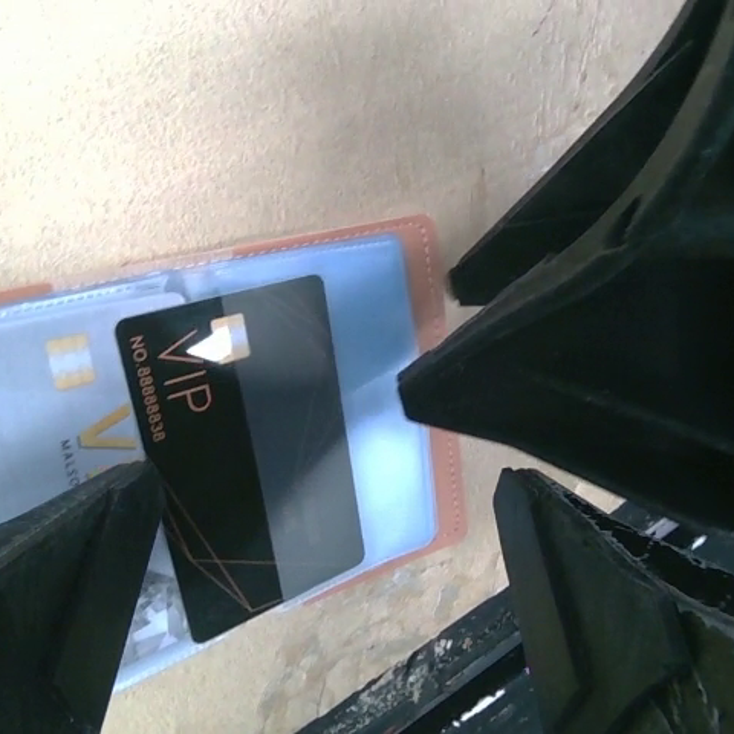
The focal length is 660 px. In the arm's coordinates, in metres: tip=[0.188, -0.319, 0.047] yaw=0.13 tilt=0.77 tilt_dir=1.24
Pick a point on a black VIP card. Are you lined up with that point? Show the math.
Black VIP card: pixel (230, 366)
Spot straight below the gripper: (288, 450)
Gap right in the image ~ -0.015 m
Gap up in the image ~ 0.023 m
Image right, in the arm's axes = (cos(yaw), sin(yaw)) = (cos(0.13), sin(0.13)) = (0.992, 0.130)
Image up, in the arm's axes = (-sin(yaw), cos(yaw)) = (-0.130, 0.992)
Move = gap right * image right + gap up * image up = -0.015 * (0.992, 0.130) + 0.023 * (-0.130, 0.992) = (-0.018, 0.021) m
Target = tip + move = (0.188, -0.319) + (-0.018, 0.021) = (0.170, -0.298) m
Length of the move = sqrt((-0.018)**2 + 0.021**2) = 0.028 m
Lined up (within 0.02 m)? 0.028 >= 0.02, so no
